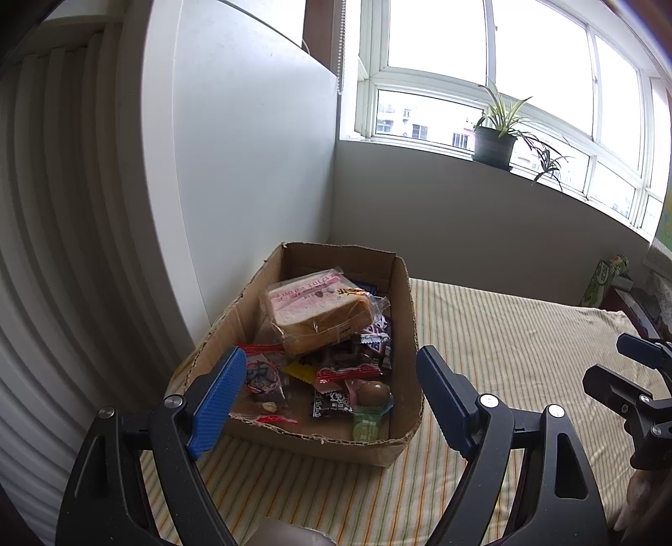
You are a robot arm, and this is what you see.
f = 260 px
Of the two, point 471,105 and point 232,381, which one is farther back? Point 471,105 is more distant.
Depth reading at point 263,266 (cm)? Roughly 30.0 cm from the viewpoint.
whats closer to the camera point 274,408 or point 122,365 That's point 274,408.
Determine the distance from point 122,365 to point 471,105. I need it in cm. About 173.8 cm.
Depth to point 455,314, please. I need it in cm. 33.1 cm from the camera.
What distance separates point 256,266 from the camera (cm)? Point 256,266 sits about 37.6 cm away.
